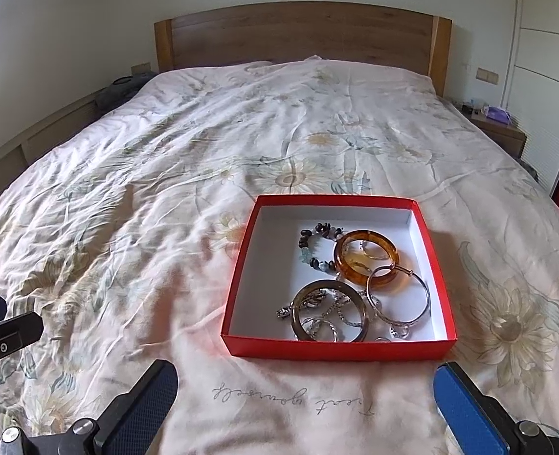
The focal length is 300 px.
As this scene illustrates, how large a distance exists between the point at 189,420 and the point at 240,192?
327 millimetres

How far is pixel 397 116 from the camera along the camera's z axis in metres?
0.87

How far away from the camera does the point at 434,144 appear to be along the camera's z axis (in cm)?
65.8

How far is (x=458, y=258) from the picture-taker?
0.33 m

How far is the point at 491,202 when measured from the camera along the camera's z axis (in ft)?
1.38

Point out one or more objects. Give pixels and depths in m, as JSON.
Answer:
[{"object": "rumpled floral cotton bedspread", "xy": [113, 216], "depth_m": 0.443}]

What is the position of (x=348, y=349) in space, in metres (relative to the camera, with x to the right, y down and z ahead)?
(0.056, 0.099, 0.228)

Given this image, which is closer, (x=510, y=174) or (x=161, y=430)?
(x=161, y=430)

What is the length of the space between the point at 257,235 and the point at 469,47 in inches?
80.32

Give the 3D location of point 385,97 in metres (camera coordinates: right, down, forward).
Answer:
(0.416, -0.550, 1.114)

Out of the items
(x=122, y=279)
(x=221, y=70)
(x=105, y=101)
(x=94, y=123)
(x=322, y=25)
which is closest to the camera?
(x=122, y=279)

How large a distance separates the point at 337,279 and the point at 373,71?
136.3cm

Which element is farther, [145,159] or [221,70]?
[221,70]

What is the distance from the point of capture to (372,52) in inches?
61.77

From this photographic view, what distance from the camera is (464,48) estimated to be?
1.45m

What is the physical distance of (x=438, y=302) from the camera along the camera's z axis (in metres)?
0.26

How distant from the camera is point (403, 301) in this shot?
288mm

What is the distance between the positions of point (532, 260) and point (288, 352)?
0.36 meters
